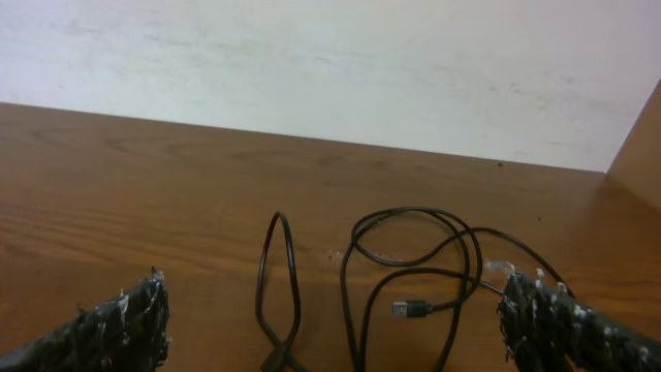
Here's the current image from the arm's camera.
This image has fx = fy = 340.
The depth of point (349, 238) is 387 mm.
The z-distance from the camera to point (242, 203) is 419 mm.
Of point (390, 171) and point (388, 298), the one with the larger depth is point (390, 171).
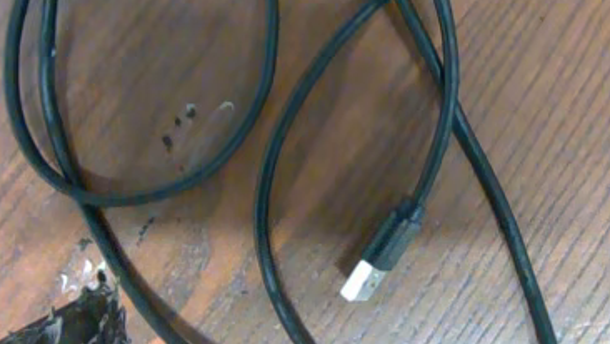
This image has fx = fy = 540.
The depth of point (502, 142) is 166 mm.
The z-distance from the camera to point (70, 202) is 192 mm.
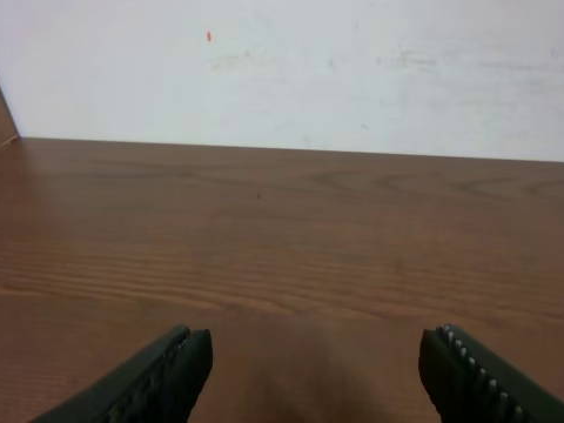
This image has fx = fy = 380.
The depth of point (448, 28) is 495 mm.
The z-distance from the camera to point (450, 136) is 568 mm.
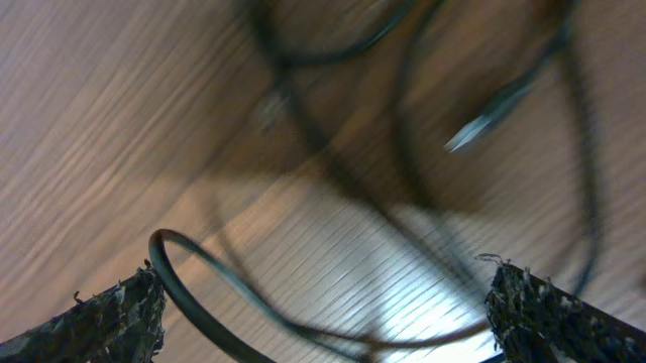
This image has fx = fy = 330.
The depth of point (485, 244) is 146 mm.
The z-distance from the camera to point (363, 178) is 154 mm.
